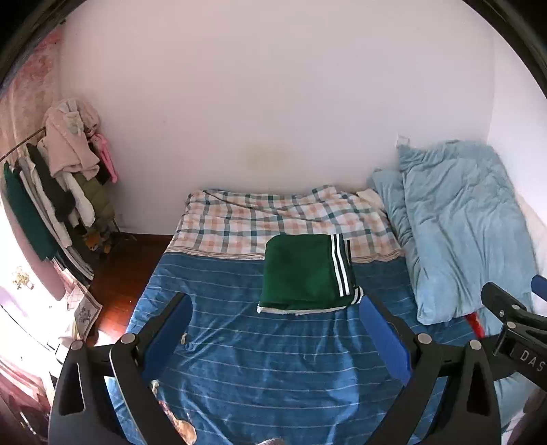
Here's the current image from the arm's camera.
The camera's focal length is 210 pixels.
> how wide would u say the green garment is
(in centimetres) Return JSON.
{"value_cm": 30.7}
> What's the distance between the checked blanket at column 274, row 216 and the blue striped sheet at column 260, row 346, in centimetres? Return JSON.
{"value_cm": 65.0}
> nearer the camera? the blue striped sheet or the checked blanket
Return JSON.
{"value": "blue striped sheet"}
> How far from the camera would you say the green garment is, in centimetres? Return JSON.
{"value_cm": 69.4}
